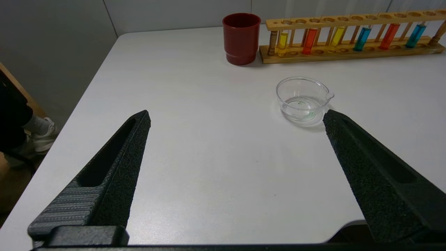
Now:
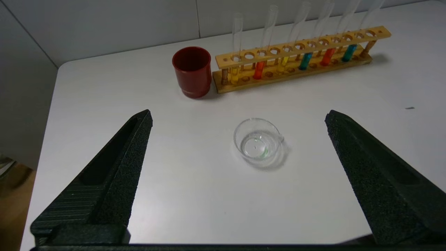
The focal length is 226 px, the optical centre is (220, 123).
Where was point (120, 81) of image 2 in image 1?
[169, 47]
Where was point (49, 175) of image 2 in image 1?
[88, 108]
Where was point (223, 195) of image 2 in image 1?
[257, 146]
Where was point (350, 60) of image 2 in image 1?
[415, 46]
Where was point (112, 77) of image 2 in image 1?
[163, 44]
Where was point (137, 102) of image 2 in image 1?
[181, 63]
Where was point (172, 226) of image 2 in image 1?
[195, 165]
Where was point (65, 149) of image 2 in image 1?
[108, 90]
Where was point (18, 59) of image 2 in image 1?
[90, 27]
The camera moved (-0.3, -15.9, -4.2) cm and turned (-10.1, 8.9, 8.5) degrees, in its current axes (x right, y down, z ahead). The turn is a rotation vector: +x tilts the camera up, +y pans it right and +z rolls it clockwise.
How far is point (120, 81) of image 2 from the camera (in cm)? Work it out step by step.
Same point in image 1: (169, 47)
Lens distortion: small
With the camera's turn undone = (169, 47) rotated by (10.1, -8.9, -8.5) degrees = (109, 6)
Disparity in y = 6 - 81 = -75 px
Pixels from centre = 6 - 123 = -117 px
Depth = (focal length * move down - pixels from centre * move ahead) / disparity = (226 * (-15.9) - (-117) * (-4.2)) / (-75) = (-3593.4 - 491.4) / (-75) = -4084.8 / (-75) = 54.5 cm
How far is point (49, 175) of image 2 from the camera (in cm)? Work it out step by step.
Same point in image 1: (88, 108)
Lens distortion: small
With the camera's turn undone = (88, 108) rotated by (10.1, -8.9, -8.5) degrees = (28, 89)
Disparity in y = 89 - 175 = -86 px
Pixels from centre = 89 - 123 = -34 px
Depth = (focal length * move down - pixels from centre * move ahead) / disparity = (226 * (-15.9) - (-34) * (-4.2)) / (-86) = (-3593.4 - 142.8) / (-86) = -3736.2 / (-86) = 43.4 cm
